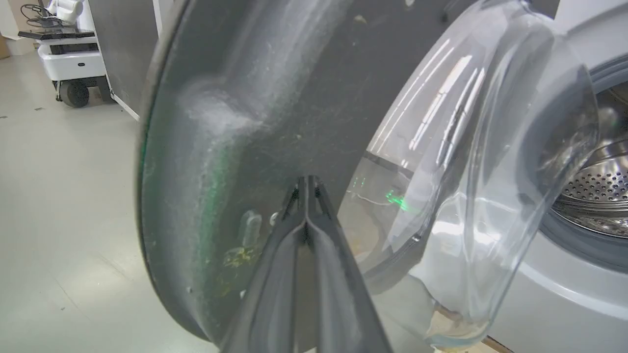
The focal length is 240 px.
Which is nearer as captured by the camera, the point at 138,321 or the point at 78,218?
the point at 138,321

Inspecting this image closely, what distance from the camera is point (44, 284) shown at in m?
0.588

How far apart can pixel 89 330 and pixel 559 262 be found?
0.974 m

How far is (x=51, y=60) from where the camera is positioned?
4.331 feet

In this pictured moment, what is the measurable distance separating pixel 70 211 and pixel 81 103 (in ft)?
3.731

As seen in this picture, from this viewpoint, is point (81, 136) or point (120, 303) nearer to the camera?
point (120, 303)

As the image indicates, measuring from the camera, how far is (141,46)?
1017 millimetres

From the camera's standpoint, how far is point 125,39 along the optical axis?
107.2 centimetres

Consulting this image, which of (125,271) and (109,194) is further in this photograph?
(109,194)

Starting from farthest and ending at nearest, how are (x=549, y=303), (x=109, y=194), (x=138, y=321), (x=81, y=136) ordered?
(x=81, y=136) > (x=109, y=194) > (x=138, y=321) > (x=549, y=303)

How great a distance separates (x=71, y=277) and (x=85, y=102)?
1484 mm

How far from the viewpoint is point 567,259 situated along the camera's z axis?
384mm

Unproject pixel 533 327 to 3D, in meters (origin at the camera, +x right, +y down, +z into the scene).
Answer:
(0.451, 0.315, 0.446)

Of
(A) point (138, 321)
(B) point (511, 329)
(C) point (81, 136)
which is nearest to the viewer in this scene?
(B) point (511, 329)

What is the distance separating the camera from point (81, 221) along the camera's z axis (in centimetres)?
77.9

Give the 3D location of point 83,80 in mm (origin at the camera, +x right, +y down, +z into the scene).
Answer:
(-1490, -599, 1511)

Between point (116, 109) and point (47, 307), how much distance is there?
1.445m

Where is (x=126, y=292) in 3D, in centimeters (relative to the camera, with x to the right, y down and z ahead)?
(-47.1, 31.4, 60.0)

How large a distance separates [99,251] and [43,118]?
1283mm

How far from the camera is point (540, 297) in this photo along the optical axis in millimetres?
417

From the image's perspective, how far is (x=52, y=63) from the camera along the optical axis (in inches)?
52.20

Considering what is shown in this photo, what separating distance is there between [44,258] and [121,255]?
20.9 cm

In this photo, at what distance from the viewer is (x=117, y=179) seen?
99.8 centimetres
